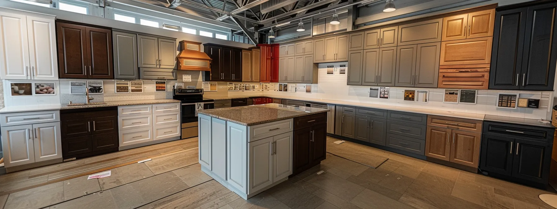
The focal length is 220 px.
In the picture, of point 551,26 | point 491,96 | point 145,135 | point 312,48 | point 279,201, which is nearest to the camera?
point 279,201

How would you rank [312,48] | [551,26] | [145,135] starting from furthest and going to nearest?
[312,48] > [145,135] > [551,26]

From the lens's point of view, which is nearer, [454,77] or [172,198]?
[172,198]

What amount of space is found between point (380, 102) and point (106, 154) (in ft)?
18.8

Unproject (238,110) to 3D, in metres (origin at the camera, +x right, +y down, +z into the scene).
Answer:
(-0.63, 0.09, 3.46)

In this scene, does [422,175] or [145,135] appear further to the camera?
[145,135]

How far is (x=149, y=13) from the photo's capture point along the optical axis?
17.5ft

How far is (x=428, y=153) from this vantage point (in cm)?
391

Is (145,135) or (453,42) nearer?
(453,42)

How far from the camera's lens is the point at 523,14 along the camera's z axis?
10.6 ft

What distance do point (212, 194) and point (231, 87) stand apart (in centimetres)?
446

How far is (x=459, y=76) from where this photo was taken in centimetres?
382

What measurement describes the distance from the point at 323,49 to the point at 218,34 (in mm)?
3235

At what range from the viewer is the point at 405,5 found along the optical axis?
453 centimetres

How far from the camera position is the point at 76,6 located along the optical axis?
452 centimetres

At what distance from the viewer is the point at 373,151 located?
14.6 ft

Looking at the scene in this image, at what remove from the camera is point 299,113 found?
3129 millimetres

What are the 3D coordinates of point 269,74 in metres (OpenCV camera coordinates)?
(-0.31, -0.97, 7.25)

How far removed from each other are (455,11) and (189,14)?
5565 millimetres

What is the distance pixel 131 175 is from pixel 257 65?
4.75 metres

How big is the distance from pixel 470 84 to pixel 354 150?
224cm

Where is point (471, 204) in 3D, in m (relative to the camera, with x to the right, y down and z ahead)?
(2.25, 1.17, 2.58)

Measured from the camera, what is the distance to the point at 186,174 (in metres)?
3.29
